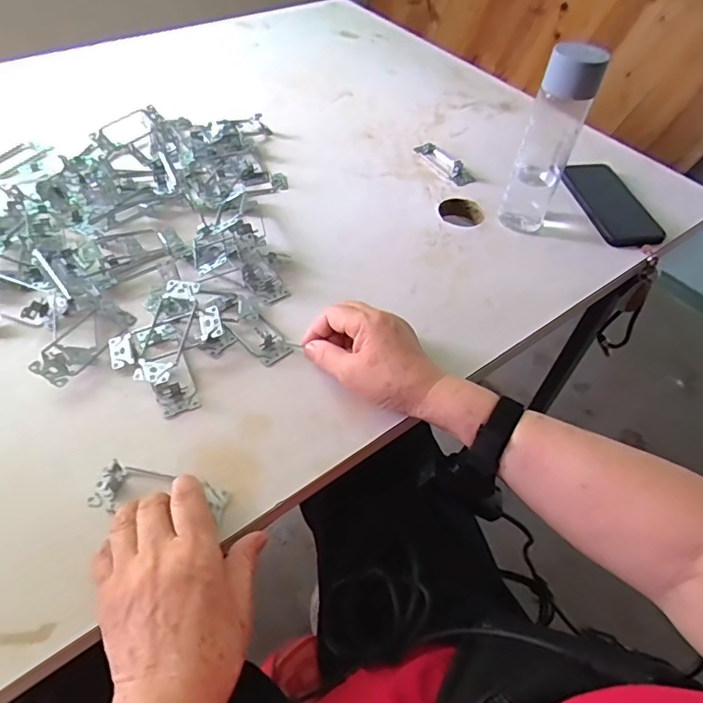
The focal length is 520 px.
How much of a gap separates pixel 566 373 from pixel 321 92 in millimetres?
703

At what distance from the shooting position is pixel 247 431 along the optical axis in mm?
450

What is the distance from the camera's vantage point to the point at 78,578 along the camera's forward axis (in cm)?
36.7

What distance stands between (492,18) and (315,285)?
4.281 feet

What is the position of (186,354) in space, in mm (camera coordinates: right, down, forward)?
(-159, 3, 498)

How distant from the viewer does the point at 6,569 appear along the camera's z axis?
375 mm

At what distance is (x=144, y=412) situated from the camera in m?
0.456

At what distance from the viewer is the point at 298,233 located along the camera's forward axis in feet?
2.019

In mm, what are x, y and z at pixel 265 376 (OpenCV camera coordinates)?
(-81, 24, 486)

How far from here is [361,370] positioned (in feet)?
1.439

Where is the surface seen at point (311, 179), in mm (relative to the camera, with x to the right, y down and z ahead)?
(-53, -229, 687)

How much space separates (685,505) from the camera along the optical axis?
34.0 cm

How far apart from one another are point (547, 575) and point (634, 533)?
28.2 cm

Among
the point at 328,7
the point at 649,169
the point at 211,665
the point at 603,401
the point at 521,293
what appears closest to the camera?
the point at 211,665

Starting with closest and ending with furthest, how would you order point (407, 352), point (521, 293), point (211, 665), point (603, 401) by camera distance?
point (211, 665)
point (407, 352)
point (521, 293)
point (603, 401)

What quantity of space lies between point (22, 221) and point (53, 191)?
50 mm

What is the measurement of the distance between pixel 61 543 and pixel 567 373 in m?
0.937

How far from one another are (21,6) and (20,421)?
1382 mm

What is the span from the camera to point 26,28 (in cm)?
134.0

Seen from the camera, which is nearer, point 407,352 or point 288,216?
point 407,352

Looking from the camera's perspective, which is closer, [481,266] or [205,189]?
[481,266]

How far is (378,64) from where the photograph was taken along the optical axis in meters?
0.903

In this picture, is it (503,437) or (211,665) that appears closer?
(211,665)
